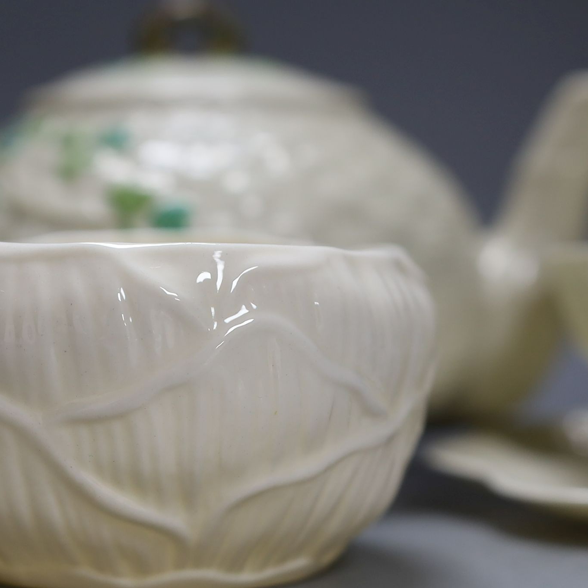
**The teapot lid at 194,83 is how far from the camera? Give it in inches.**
16.7 inches

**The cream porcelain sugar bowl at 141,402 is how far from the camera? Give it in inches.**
12.3 inches

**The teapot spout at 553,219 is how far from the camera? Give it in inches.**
18.3 inches

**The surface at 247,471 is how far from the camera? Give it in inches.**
12.5 inches

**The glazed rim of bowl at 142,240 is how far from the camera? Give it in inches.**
14.7 inches

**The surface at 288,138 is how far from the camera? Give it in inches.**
16.4 inches

